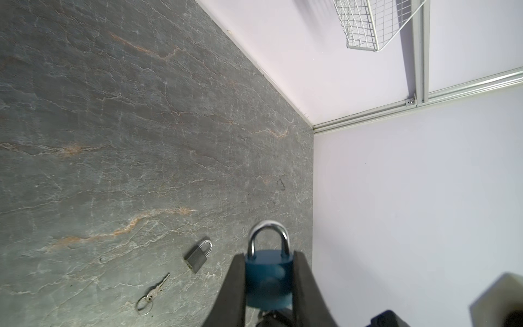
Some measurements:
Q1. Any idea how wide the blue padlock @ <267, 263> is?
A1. Roughly 2.1cm.

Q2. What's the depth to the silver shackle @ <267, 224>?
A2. Estimated at 9.0cm.

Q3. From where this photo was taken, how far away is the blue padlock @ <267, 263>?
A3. Looks like 8.1cm.

